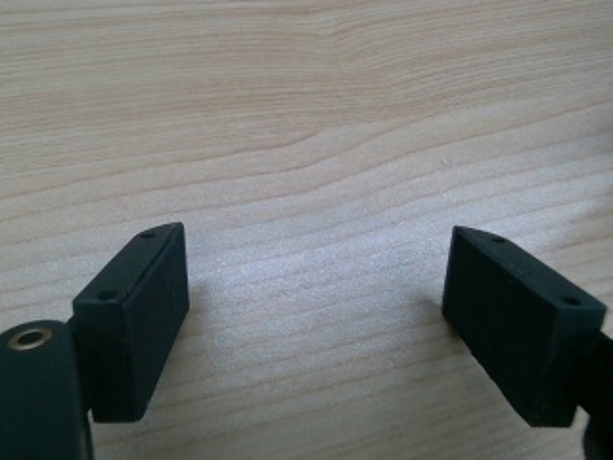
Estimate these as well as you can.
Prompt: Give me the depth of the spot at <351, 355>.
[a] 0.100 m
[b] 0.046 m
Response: [a] 0.100 m

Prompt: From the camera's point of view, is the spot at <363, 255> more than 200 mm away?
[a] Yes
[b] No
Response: [b] No

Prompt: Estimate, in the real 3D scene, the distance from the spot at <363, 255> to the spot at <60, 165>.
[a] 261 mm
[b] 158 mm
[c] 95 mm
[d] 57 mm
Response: [c] 95 mm

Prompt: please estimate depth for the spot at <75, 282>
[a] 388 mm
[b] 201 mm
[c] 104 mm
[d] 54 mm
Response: [c] 104 mm

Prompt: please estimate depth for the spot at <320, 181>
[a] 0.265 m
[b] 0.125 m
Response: [b] 0.125 m

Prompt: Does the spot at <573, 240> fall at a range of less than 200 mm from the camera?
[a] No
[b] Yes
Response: [b] Yes

